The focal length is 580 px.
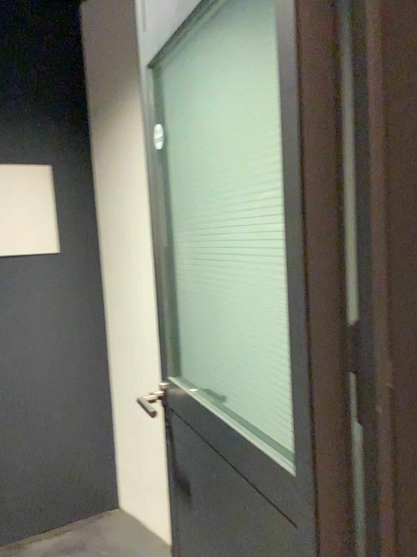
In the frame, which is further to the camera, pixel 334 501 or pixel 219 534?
pixel 219 534

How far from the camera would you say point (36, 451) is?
2.90 meters

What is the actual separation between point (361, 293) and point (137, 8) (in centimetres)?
101

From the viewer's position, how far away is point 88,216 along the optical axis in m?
3.00

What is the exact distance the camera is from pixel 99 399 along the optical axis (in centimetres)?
306

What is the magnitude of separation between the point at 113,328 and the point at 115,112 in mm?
1051

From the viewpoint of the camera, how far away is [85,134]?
3001 millimetres

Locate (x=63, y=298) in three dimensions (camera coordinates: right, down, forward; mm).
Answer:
(-730, 103, 2969)

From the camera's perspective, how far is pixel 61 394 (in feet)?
9.74

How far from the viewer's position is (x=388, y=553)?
2.45 ft

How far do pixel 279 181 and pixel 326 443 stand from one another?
0.39m

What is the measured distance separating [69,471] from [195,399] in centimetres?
196

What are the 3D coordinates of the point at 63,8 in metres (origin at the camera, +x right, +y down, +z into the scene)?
(-0.70, -1.30, 2.90)

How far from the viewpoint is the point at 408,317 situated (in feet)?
2.31

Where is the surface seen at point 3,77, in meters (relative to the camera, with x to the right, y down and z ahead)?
(-0.95, -0.93, 2.77)

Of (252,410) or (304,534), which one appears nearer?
(304,534)

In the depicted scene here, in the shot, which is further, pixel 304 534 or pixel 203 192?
pixel 203 192

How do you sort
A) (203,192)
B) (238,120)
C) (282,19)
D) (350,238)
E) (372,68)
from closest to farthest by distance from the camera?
(372,68), (350,238), (282,19), (238,120), (203,192)

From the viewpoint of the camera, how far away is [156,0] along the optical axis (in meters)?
1.33

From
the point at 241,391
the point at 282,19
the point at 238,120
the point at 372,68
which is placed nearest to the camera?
the point at 372,68

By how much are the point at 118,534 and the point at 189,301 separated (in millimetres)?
1956

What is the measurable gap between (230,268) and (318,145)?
32 cm

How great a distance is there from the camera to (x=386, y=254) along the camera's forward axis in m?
0.72
